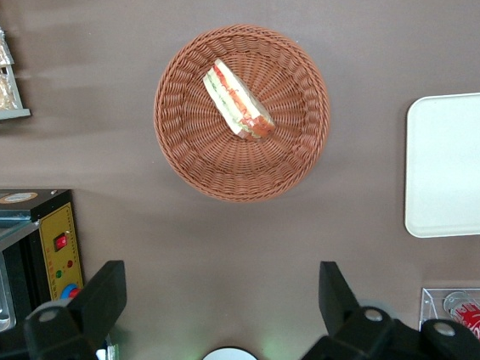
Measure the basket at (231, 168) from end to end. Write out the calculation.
Physical size ≈ 29.2 cm
Edges: (241, 25), (241, 201)
Apparent size = 201 − 25 = 176 px
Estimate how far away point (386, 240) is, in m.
0.638
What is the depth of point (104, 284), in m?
0.126
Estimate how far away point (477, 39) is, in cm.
55.2
